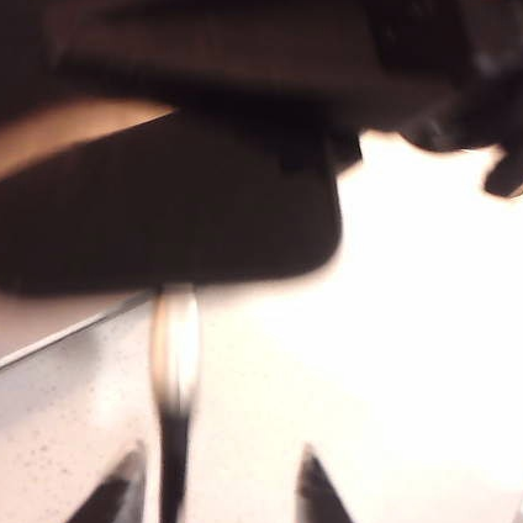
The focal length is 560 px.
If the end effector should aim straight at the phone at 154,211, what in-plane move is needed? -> Lining the jaws up with the phone at 154,211 requires a translation of 1.4 centimetres to the left and 3.2 centimetres up.
